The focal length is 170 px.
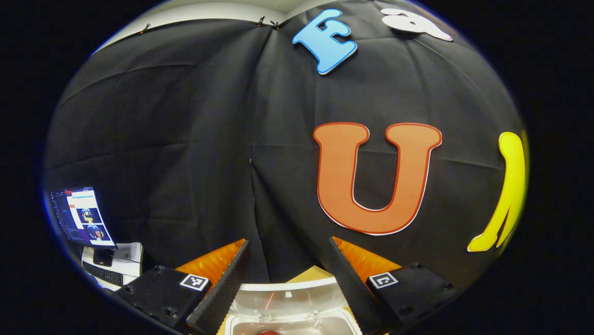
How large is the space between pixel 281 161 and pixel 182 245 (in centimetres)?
59.5

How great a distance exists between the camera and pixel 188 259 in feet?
1.644

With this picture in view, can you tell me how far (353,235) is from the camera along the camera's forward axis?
409 mm

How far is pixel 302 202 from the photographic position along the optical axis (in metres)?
0.504

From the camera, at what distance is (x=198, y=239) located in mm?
526

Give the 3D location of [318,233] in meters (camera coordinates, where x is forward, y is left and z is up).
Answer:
(0.479, -0.070, -0.238)

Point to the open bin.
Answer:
(293, 323)

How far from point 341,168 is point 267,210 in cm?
36.3

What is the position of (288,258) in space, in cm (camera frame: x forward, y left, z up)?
(62.5, 3.6, -46.1)

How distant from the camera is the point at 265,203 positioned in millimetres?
616

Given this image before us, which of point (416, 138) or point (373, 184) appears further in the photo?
point (373, 184)

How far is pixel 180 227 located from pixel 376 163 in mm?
730

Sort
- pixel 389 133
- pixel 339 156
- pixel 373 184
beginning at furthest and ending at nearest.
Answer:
pixel 339 156, pixel 373 184, pixel 389 133

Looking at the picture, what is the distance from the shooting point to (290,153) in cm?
51.7

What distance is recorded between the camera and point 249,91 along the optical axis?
559 millimetres

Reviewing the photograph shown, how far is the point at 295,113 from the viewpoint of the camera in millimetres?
506

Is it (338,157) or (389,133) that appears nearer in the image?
(389,133)

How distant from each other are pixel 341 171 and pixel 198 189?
1.631 feet
